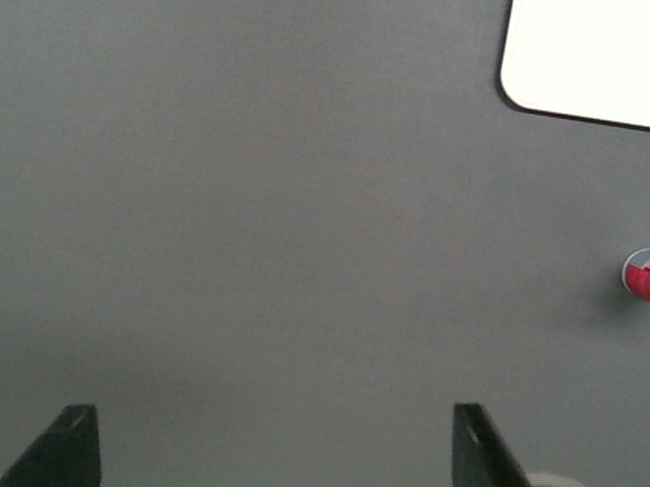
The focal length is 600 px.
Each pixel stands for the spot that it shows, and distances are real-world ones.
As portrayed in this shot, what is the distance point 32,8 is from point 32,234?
0.723 feet

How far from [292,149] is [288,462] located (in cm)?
33.3

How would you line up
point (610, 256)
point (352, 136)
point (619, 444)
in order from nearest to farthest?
1. point (352, 136)
2. point (610, 256)
3. point (619, 444)

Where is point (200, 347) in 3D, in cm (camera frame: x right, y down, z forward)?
(-12.8, 10.7, 62.5)

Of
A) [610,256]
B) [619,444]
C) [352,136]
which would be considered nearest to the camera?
[352,136]

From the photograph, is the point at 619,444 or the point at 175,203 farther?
the point at 619,444

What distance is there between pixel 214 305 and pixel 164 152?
0.163 m

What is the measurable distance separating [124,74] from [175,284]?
21.5cm

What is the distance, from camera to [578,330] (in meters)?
0.644

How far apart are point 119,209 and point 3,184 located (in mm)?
117

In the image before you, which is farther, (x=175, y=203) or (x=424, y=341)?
(x=424, y=341)

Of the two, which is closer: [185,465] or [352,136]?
[352,136]

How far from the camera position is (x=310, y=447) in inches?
25.66

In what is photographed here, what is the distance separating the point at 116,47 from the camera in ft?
1.847

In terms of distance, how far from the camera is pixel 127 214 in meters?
0.595

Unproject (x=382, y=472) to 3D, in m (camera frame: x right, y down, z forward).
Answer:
(0.061, 0.245, 0.661)

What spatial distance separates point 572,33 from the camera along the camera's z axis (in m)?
0.584

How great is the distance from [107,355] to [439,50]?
455 mm

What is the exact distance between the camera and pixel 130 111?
0.575m

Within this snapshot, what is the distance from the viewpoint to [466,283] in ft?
2.059

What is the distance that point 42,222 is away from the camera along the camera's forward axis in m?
0.592

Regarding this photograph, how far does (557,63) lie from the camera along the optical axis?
1.932 ft

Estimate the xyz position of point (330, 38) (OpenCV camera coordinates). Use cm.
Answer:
(0.5, -19.9, 57.2)
